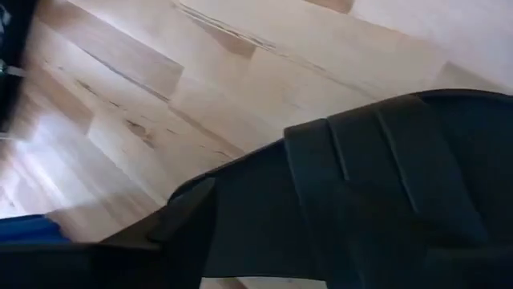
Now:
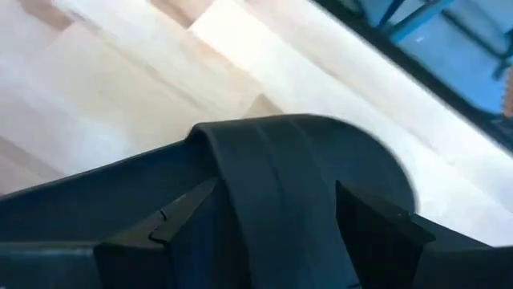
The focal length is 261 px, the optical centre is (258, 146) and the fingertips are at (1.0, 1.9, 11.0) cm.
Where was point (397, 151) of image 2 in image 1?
out of view
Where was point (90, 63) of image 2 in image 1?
[273, 77]
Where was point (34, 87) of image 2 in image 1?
[242, 106]
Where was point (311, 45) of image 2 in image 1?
out of view
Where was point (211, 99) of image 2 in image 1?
[383, 84]
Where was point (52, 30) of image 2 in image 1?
[245, 60]
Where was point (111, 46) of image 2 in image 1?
[284, 57]
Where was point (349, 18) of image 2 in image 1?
out of view
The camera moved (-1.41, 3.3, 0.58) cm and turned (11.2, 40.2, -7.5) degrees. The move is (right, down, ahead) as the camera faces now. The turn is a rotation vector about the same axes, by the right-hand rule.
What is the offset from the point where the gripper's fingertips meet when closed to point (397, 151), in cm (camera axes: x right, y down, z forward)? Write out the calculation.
In image 1: out of view, so can't triangulate
Estimated depth ~ 22.6 cm
Right of the camera ~ 12.2 cm
Down from the camera ~ 0.4 cm
Offset = (right, down, depth) - fingertips = (12.2, 0.4, 22.6) - (1.0, 1.9, 11.0) = (11.2, -1.5, 11.6) cm
Would closing now pinch that exact spot? no
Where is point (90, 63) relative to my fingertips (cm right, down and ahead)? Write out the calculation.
In image 1: (273, 77)
Lens distortion: small
Corrected for the turn = (273, 77) rotated by (-11.2, -40.2, 7.5) degrees = (74, 111)
Shift in y = 111 - 63 = 48 px
Pixels from centre = 111 - 146 = -35 px
Depth = (focal length * move down - pixels from centre * move ahead) / shift = (261 * 3.3 - (-35) * 0.58) / 48 = (861.3 - (-20.3)) / 48 = 881.6 / 48 = 18.4 cm
Right of the camera ~ -12.0 cm
Down from the camera ~ -6.0 cm
Offset = (right, down, depth) - fingertips = (-12.0, -6.0, 18.4) - (1.0, 1.9, 11.0) = (-13.0, -7.9, 7.4) cm
Would closing now pinch that exact spot? no
